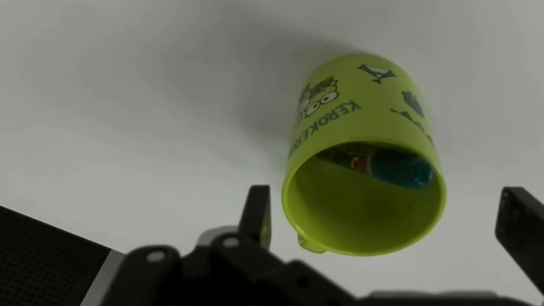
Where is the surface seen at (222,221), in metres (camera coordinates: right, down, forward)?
(-0.044, 0.061, 0.381)

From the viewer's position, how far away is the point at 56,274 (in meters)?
0.682

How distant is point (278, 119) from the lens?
1.001 ft

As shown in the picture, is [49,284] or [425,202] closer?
[425,202]

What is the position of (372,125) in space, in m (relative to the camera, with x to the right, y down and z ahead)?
(0.048, -0.013, 0.198)

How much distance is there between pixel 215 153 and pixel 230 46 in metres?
0.092

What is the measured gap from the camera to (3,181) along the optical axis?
15.06 inches

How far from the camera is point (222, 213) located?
0.373 meters

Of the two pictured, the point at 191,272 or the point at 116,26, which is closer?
the point at 191,272

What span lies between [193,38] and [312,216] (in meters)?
0.136

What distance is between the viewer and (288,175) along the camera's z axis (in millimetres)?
212

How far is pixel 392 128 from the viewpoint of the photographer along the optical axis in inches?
7.78

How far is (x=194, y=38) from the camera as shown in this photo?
27.6cm

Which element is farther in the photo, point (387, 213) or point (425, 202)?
point (387, 213)

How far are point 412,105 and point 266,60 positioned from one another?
0.331ft

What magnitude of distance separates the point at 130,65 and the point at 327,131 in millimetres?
159

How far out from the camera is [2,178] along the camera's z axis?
381 mm
